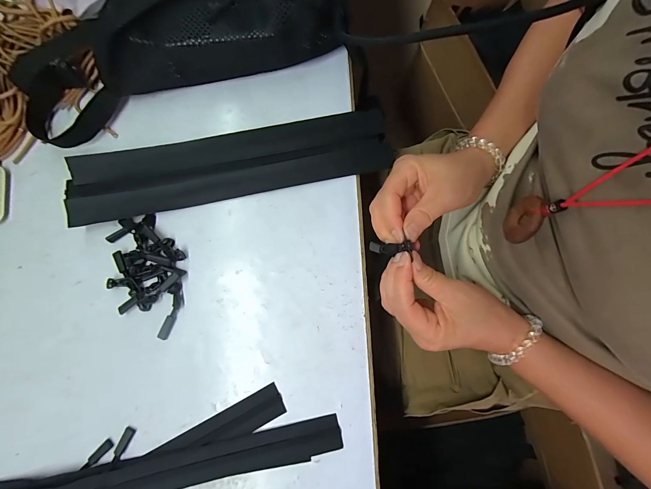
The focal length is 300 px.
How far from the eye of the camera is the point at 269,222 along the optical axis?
0.331 metres

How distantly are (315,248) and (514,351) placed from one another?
0.207 m

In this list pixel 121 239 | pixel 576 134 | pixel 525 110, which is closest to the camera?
pixel 576 134

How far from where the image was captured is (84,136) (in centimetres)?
34.0

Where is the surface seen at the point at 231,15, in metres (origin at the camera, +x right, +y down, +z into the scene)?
(-0.096, -0.235, 0.306)

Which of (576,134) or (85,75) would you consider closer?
(576,134)

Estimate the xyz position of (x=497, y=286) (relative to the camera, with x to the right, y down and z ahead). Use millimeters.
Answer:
(174, 43, 303)

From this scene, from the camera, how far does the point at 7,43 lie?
13.42 inches

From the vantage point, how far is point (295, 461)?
0.931 feet

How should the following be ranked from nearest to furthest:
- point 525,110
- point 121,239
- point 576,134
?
point 576,134
point 525,110
point 121,239

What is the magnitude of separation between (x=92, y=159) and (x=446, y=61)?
0.961 metres

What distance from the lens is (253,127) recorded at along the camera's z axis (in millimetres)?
352

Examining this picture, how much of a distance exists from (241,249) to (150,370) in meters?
0.149

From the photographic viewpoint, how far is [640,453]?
22.8cm

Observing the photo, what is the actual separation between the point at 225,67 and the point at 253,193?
0.498 feet

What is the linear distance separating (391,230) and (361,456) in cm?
21.3

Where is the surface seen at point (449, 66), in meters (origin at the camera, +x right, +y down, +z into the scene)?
(0.379, -0.541, 0.911)

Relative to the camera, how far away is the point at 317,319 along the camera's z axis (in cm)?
30.8

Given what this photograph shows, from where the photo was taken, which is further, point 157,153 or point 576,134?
point 157,153

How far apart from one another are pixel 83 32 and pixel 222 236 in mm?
290

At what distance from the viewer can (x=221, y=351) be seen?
11.97 inches

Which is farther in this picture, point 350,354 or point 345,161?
point 345,161

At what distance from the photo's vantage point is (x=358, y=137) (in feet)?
1.123
